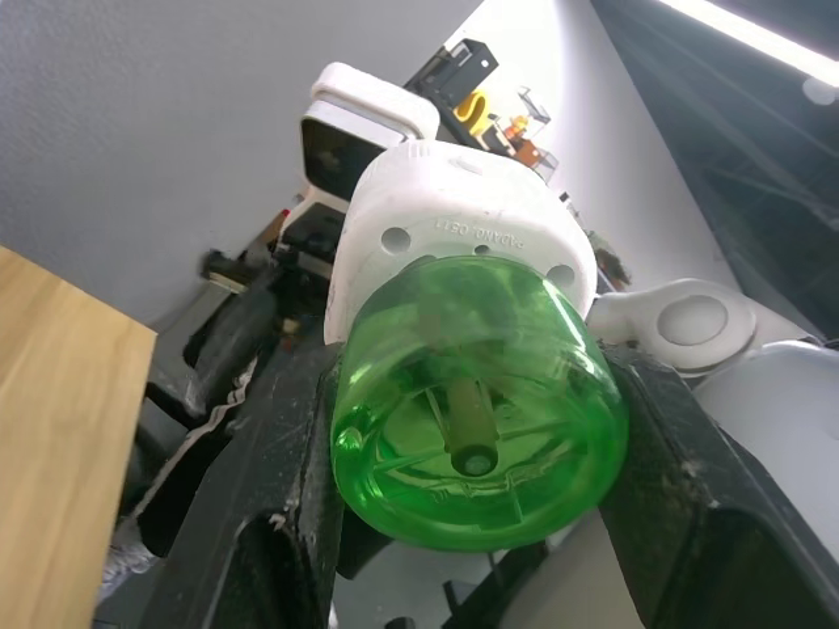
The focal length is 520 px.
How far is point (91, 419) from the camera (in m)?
0.404
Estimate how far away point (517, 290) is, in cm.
8.2
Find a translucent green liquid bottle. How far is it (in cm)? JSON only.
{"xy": [479, 425], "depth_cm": 7.0}
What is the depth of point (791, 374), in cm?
23.2
